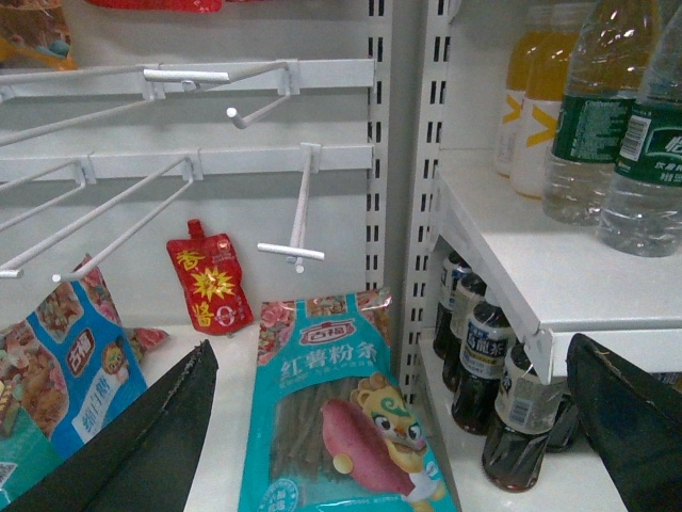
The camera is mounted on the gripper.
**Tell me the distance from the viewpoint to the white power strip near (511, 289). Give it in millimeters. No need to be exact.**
Not in frame

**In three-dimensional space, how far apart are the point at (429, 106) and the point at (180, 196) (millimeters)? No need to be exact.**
345

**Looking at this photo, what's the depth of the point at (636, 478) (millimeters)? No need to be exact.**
80

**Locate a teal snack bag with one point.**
(335, 428)

